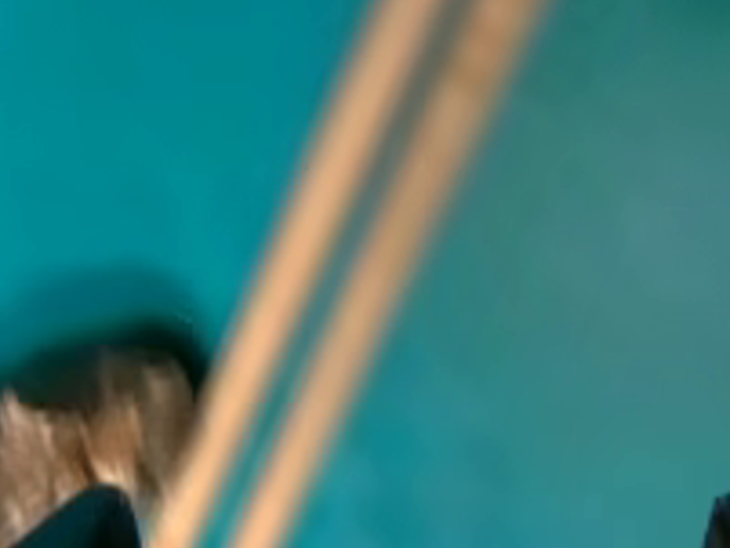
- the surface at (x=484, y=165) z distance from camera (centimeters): 15
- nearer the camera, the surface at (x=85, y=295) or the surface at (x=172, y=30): surface at (x=172, y=30)
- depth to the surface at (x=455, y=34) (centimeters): 14
